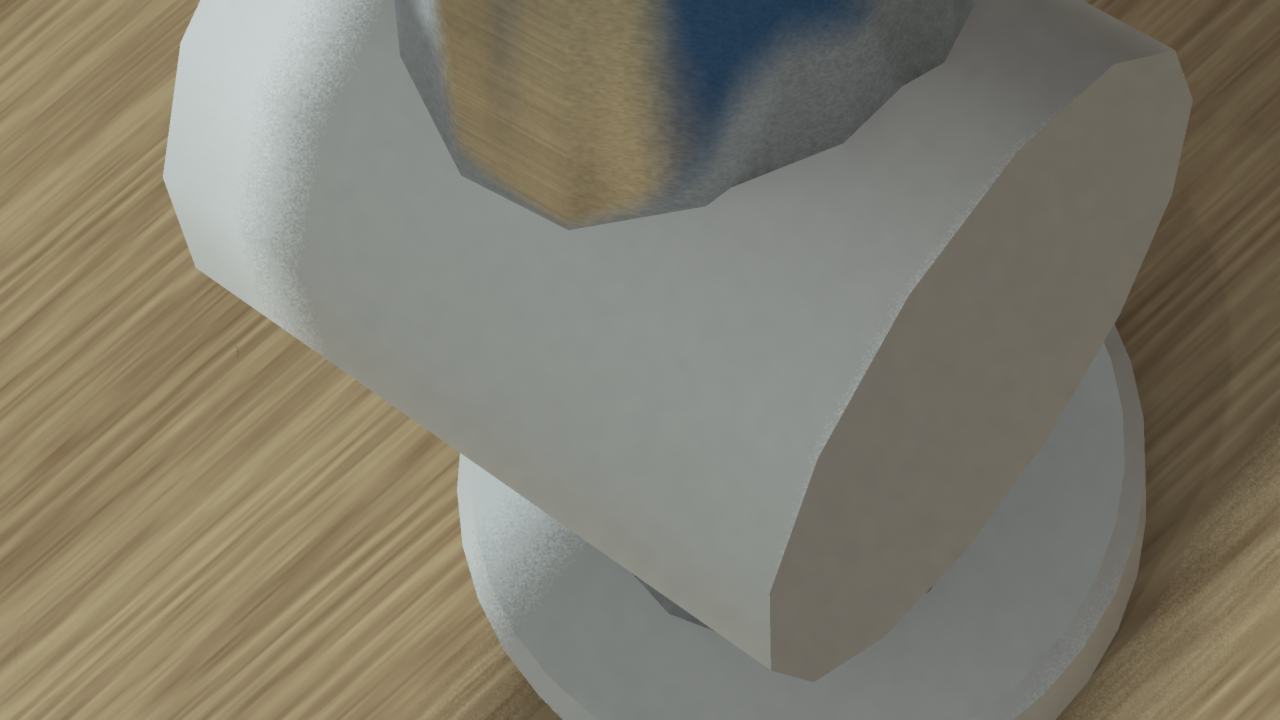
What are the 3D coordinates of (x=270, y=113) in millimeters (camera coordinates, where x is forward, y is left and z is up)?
(347, 54, 36)

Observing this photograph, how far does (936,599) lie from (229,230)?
0.174m

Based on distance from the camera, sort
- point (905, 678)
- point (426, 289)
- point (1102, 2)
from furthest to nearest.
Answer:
1. point (1102, 2)
2. point (905, 678)
3. point (426, 289)

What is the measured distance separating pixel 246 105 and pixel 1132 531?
0.209 metres

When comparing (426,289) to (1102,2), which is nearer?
(426,289)

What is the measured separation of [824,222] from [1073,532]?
7.02 inches

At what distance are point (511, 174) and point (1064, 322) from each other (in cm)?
9.9

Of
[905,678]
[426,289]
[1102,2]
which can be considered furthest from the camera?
[1102,2]

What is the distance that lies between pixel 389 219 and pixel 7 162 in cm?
28.3

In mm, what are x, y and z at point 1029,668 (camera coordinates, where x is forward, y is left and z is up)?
(461, -75, -60)

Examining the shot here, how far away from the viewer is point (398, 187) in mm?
337

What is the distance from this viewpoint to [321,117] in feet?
1.124

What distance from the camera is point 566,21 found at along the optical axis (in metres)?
0.293

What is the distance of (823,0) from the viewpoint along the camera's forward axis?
0.291 metres

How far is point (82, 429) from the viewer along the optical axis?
562 mm

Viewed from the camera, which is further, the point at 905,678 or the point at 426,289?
the point at 905,678

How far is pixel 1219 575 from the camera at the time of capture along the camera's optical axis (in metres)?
0.496

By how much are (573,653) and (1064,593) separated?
9.8cm

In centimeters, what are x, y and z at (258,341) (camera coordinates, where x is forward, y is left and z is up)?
(56.2, 9.0, 0.4)

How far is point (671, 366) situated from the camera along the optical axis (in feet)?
1.045

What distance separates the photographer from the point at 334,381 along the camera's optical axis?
55.4cm

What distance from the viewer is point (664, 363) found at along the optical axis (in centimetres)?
31.9
